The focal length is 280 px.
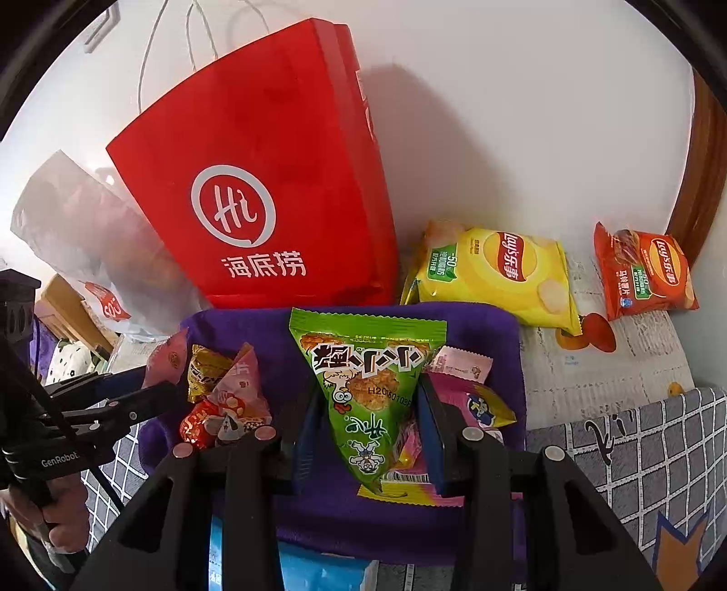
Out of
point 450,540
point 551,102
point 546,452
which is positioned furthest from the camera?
point 551,102

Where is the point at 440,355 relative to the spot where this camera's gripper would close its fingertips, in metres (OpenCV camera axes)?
(0.058, 0.001, 0.097)

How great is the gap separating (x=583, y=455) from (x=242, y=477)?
0.24 m

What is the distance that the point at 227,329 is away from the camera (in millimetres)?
295

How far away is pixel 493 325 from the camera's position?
22.1 centimetres

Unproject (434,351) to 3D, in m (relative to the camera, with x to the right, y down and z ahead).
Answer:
(0.030, 0.019, 0.124)

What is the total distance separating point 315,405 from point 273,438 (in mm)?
25

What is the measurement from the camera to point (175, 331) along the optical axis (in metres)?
0.33

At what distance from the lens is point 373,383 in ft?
0.33

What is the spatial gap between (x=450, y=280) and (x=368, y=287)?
7.6cm

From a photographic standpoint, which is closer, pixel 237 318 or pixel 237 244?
pixel 237 244

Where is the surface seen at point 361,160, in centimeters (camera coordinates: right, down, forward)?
(-0.5, -10.2, 17.4)

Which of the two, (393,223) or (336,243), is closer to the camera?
(336,243)

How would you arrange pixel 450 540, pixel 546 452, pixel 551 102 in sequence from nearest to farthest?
pixel 546 452, pixel 450 540, pixel 551 102

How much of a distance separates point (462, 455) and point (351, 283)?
0.627ft

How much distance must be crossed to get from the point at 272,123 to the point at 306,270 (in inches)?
5.13

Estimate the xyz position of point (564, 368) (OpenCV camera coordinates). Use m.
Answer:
(0.183, 0.055, 0.213)

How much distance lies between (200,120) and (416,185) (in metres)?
0.23

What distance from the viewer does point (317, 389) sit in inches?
4.08

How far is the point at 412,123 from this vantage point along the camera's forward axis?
0.759ft

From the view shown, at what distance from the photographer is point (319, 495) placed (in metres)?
0.18

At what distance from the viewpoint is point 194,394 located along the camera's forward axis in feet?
0.82

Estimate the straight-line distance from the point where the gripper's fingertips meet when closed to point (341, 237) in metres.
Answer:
0.12

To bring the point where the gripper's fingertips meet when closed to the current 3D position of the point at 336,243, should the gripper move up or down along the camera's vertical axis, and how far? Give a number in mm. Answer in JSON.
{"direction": "up", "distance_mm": 87}

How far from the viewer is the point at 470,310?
23.5 cm

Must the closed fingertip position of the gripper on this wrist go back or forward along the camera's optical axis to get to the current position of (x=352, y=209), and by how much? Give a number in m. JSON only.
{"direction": "forward", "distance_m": 0.058}

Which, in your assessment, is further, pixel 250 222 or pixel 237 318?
pixel 237 318
